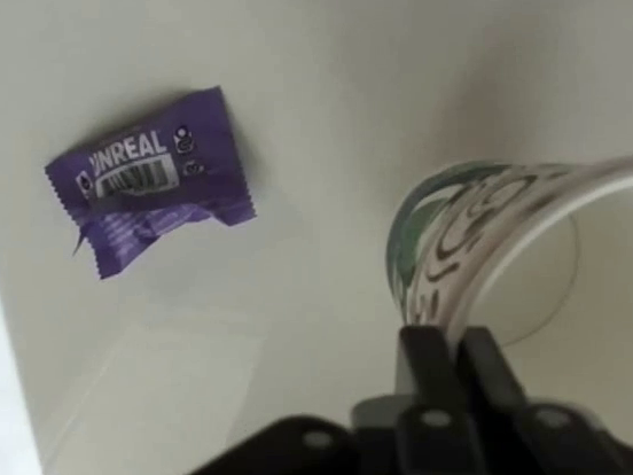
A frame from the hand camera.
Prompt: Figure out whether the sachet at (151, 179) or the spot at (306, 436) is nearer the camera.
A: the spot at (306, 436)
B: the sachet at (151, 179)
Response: A: the spot at (306, 436)

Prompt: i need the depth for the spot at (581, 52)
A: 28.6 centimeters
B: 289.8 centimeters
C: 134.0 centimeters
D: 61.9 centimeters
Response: A: 28.6 centimeters

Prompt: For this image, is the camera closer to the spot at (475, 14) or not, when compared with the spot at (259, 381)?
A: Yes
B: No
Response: A: Yes

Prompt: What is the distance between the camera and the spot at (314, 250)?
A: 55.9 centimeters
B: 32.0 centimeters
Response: B: 32.0 centimeters

